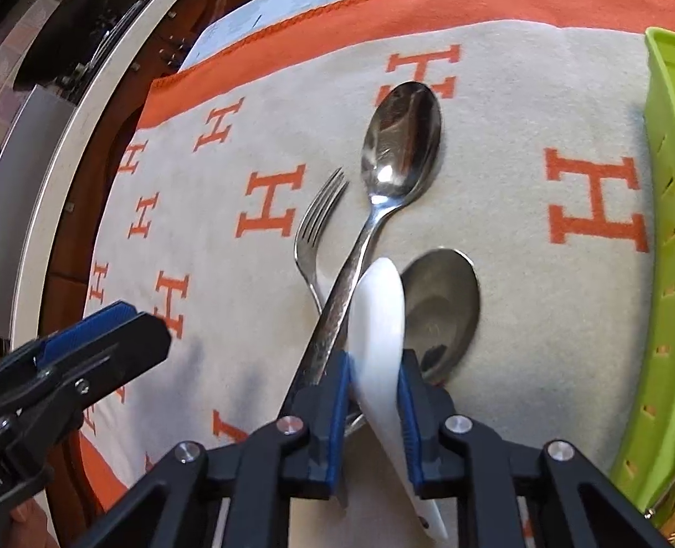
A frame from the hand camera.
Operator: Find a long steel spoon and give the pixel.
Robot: x=395, y=150
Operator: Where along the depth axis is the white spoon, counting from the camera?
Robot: 11.1 cm
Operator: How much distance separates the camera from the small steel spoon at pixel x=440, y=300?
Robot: 12.5 cm
